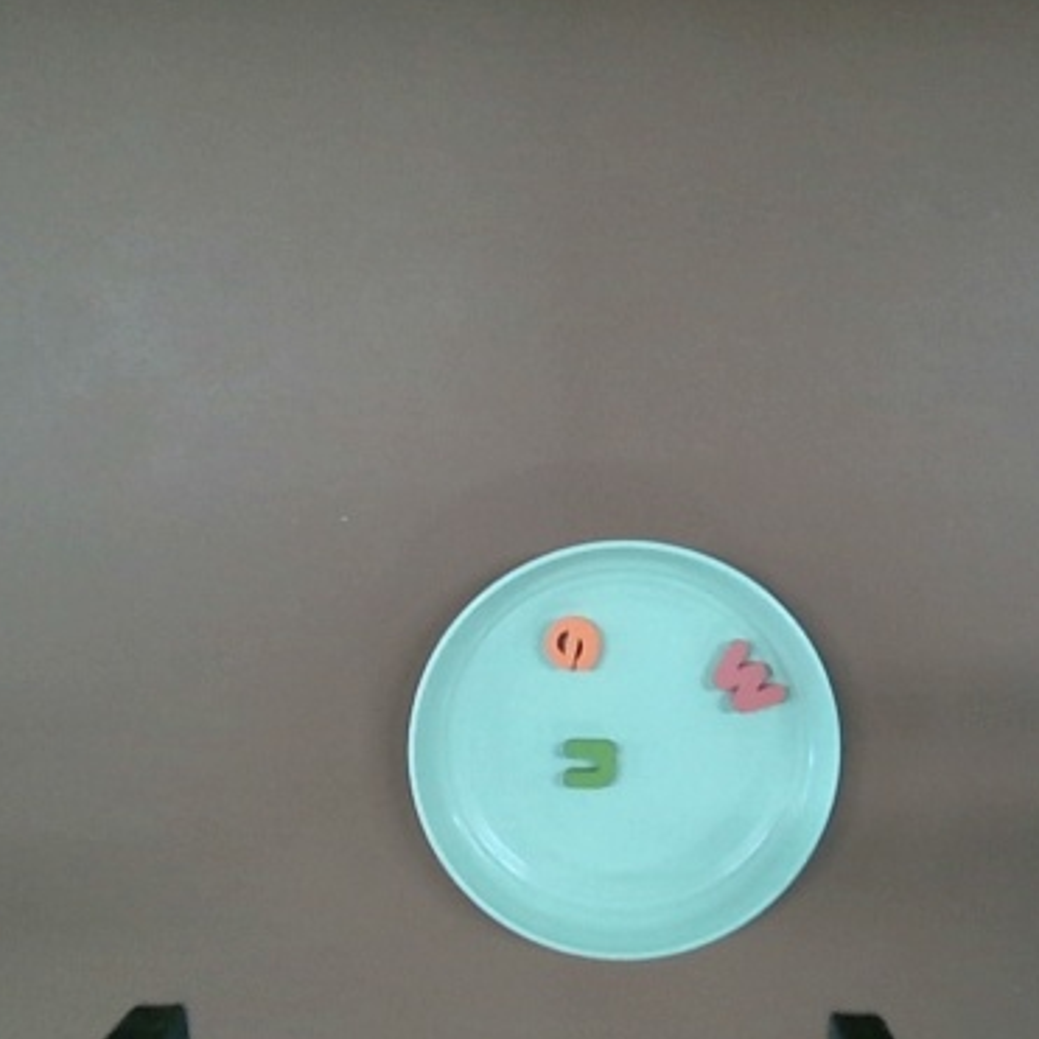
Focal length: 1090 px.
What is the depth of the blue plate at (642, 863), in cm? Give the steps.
Actual size: about 19.8 cm
Opposite edges: (410, 750), (838, 750)
Size in the image = 838 - 410 = 428 px
Depth = focal length * actual size / size in the image = 1090 * 19.8 / 428 = 50.4 cm
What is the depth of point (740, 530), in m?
0.507
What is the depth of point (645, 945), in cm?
52.0
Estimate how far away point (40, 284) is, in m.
0.497
